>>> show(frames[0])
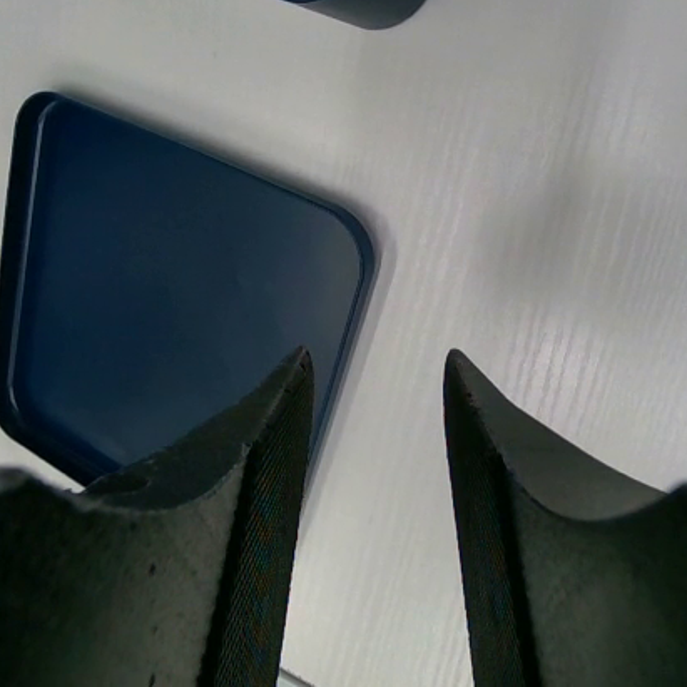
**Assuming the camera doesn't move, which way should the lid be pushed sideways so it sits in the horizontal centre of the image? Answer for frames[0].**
right

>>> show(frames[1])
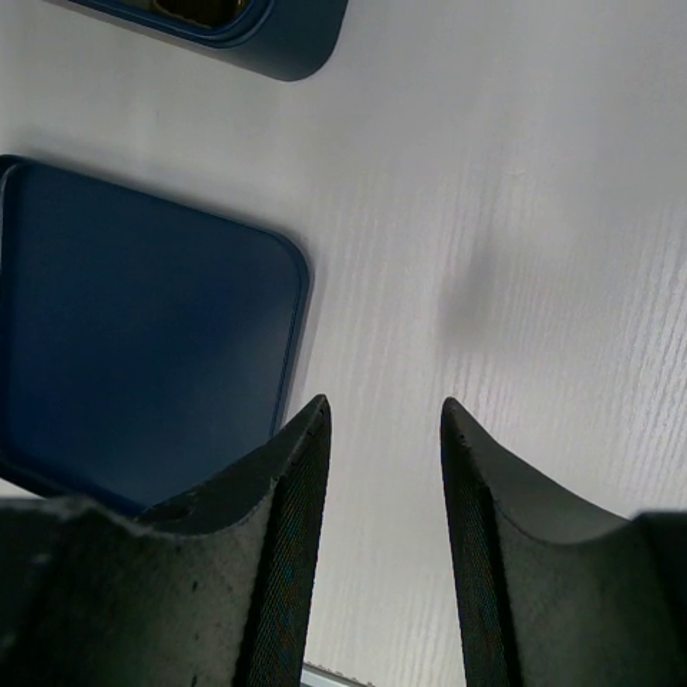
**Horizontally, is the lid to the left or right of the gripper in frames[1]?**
left

